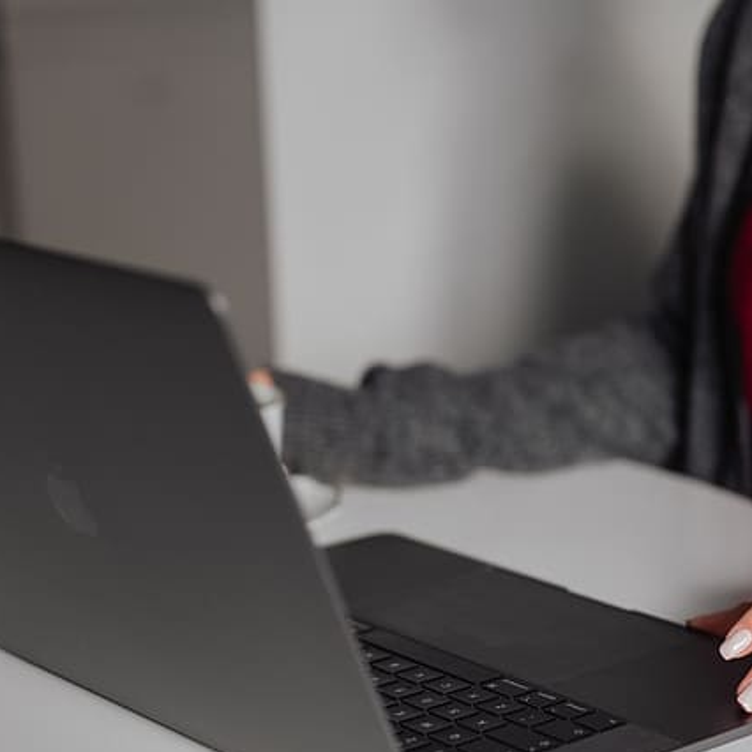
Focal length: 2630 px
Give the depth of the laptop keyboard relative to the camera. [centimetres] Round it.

The laptop keyboard sits about 121cm away.

